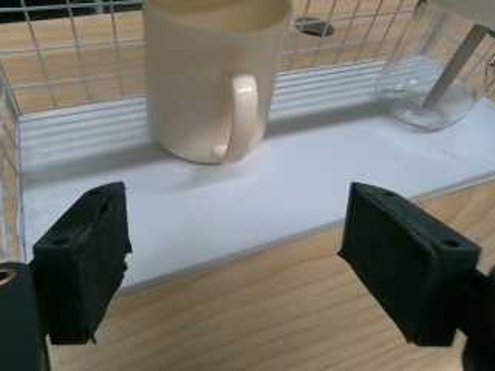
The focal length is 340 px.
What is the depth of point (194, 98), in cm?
18.3
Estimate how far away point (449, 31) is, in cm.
21.0
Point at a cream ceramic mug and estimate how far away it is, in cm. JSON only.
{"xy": [215, 39], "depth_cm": 15.8}
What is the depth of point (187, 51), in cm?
16.5
